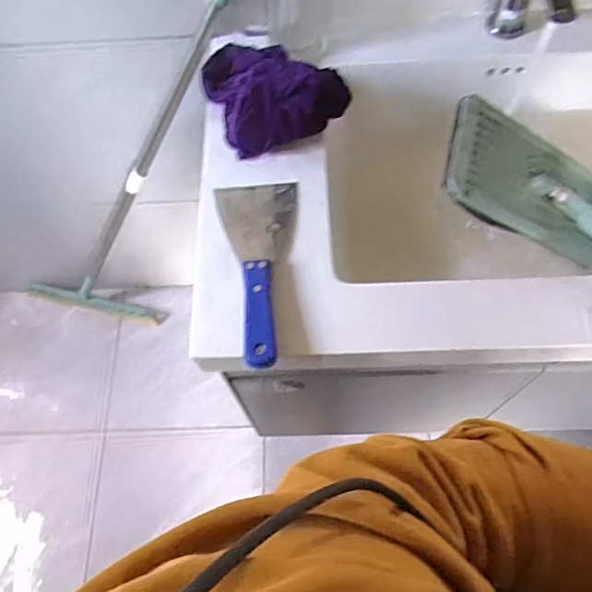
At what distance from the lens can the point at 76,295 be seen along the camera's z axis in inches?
57.47

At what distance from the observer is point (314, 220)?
0.597 meters

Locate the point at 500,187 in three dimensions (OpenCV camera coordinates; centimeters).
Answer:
(22.4, -11.9, 58.5)

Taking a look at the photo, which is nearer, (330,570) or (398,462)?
(330,570)

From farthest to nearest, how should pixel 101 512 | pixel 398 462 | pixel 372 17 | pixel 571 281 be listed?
pixel 101 512 → pixel 372 17 → pixel 571 281 → pixel 398 462

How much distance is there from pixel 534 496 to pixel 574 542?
0.096ft

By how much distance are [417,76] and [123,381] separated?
1052 millimetres

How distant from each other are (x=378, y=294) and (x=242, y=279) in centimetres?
14.8

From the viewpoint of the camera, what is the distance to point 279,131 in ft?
2.054

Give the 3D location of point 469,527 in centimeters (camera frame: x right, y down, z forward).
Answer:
(8.5, 11.3, 25.9)

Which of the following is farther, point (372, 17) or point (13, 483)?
point (13, 483)

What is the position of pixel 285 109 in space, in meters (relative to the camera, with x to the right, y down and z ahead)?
(-0.012, -0.217, 0.618)

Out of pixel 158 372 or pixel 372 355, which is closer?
pixel 372 355

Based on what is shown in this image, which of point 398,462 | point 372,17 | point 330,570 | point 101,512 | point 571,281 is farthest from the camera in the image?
point 101,512

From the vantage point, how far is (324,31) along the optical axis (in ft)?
2.321

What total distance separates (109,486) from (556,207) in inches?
46.08

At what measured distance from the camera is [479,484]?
0.271m

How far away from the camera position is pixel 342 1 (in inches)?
27.24

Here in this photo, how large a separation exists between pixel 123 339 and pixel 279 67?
98.1cm

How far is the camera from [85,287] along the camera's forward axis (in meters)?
1.394

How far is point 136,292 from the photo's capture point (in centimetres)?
147.4

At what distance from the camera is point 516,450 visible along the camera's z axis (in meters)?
0.290

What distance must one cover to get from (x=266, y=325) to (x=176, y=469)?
91.6 cm
